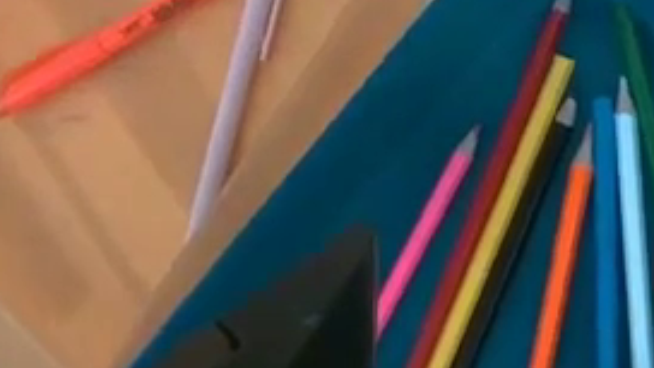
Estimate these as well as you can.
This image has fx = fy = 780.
Between the spot at pixel (x=446, y=304) and the spot at pixel (x=37, y=159), how far is it?
A: 0.195 m
B: 0.052 m
C: 0.101 m
-> A
Depth to the spot at pixel (x=282, y=193), please.
A: 0.908 m
B: 0.249 m
C: 0.476 m
-> B
If I'm looking through this camera, how far away is the spot at pixel (x=116, y=244)?
A: 0.351 m
B: 0.741 m
C: 1.561 m
-> A
Is the spot at pixel (x=37, y=159) set back farther from the camera than the spot at pixel (x=333, y=70)?
A: No
B: Yes
-> B
What distance is there between the spot at pixel (x=282, y=193) and the spot at pixel (x=561, y=37)?
A: 0.308 m
B: 0.154 m
C: 0.109 m
D: 0.218 m
-> C
From this vantage point, how far off is the spot at pixel (x=554, y=56)?
A: 0.414 m
B: 0.262 m
-> B
How far is the spot at pixel (x=561, y=37) from me, looking through this camera?
A: 0.132 m
B: 0.260 m
C: 0.515 m
D: 1.018 m
-> B
